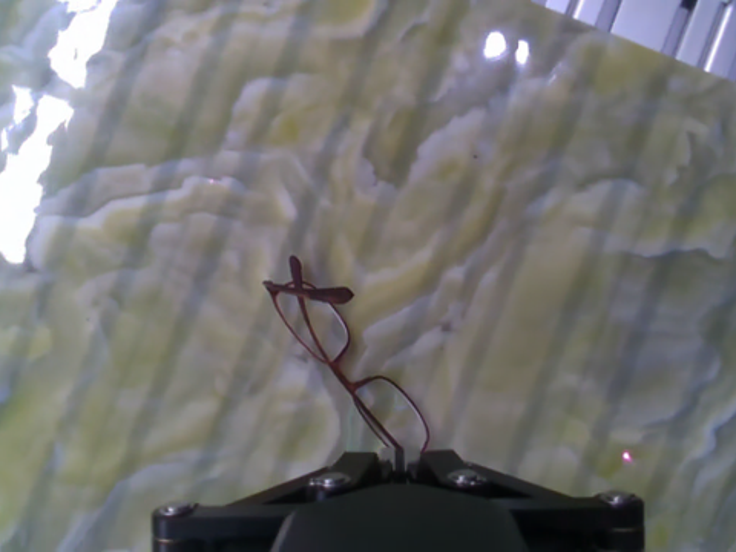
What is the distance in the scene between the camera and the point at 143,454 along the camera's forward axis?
395 millimetres

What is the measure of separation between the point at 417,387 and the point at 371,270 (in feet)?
0.230

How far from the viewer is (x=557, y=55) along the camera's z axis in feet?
1.251

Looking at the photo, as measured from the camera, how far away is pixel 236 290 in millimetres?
392

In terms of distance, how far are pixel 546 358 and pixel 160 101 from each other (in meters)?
0.258

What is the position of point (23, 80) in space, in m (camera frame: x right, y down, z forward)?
(-0.190, -0.108, 0.398)

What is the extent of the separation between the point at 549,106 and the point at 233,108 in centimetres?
17.6

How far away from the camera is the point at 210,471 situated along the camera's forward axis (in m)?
0.393

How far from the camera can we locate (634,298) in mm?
379

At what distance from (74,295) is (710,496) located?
37.0 cm

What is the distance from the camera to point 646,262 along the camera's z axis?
379 millimetres

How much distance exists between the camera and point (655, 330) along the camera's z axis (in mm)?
378

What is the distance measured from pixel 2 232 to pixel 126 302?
7.9 cm

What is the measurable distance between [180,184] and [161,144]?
0.96 inches

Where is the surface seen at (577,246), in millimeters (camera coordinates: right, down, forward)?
(117, -17, 381)

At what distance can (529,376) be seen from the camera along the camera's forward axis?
0.383 metres

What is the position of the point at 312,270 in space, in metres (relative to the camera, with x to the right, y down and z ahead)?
(-0.031, -0.003, 0.389)

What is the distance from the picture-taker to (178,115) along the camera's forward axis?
1.290ft
